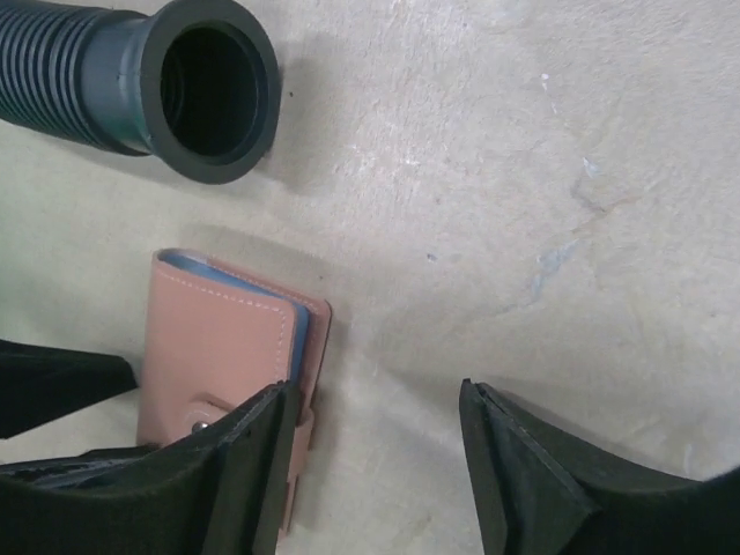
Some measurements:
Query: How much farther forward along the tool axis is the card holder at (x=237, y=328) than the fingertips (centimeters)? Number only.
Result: 2.2
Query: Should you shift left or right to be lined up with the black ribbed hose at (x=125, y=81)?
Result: left
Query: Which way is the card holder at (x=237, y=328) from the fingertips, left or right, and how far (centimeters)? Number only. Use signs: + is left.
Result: +4.8
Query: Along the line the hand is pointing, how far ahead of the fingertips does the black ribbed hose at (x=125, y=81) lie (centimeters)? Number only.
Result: 5.3
